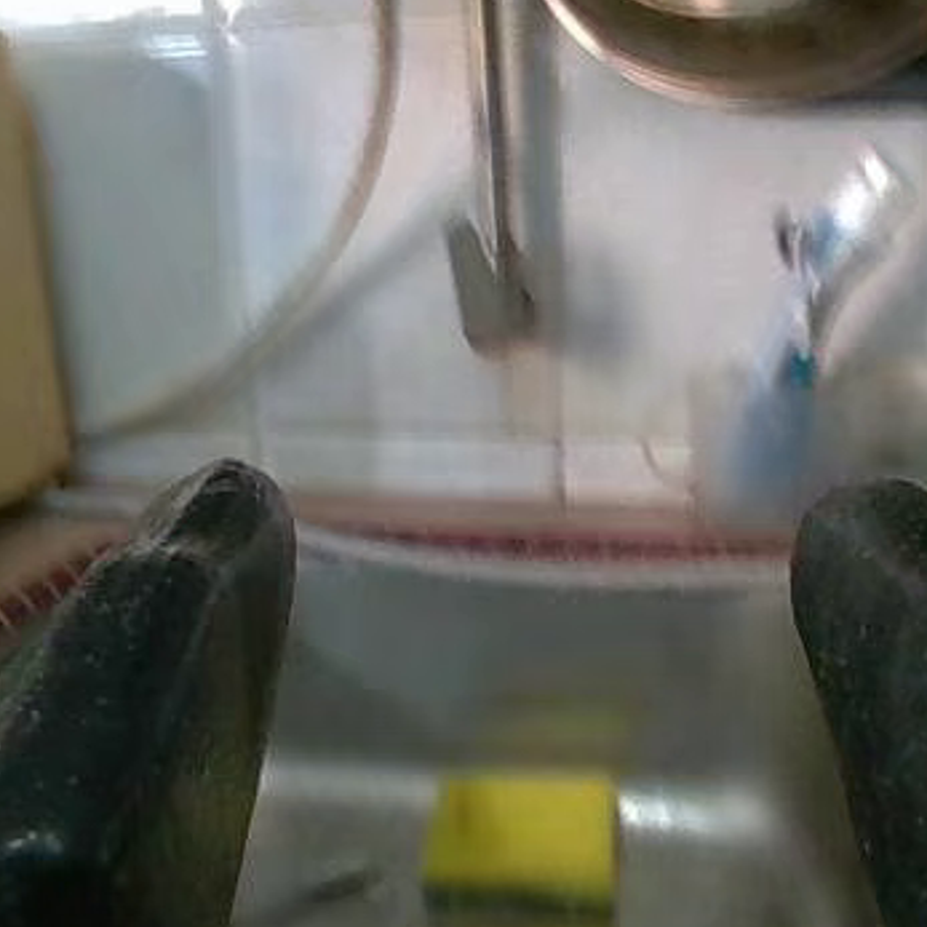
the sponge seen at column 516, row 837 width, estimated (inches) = 2.7
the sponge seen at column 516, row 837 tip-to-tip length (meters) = 0.098
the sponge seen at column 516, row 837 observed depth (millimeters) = 540
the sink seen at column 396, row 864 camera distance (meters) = 0.562
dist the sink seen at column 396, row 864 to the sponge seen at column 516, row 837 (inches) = 2.7
